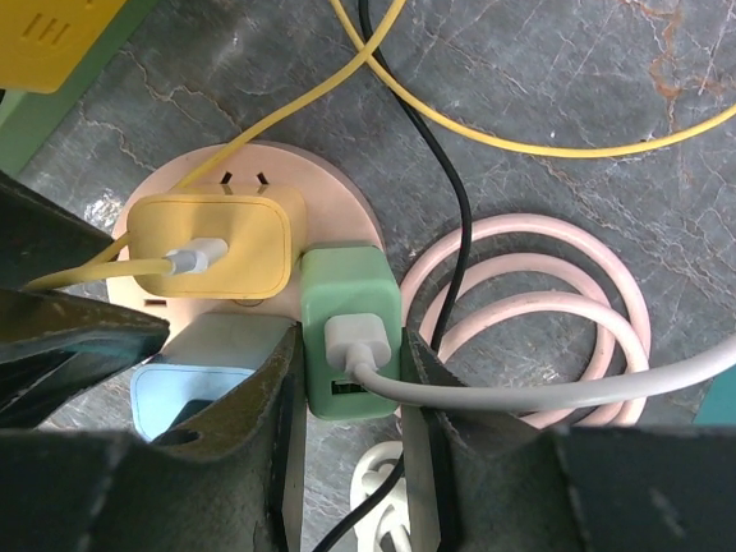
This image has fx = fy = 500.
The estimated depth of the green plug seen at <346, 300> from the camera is 12.4 centimeters.
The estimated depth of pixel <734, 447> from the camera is 3.4 centimeters.
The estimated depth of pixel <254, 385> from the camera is 10.0 centimeters.
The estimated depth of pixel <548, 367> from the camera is 21.9 centimeters.
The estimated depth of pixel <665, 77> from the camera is 18.8 centimeters.
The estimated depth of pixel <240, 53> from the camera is 18.3 centimeters.
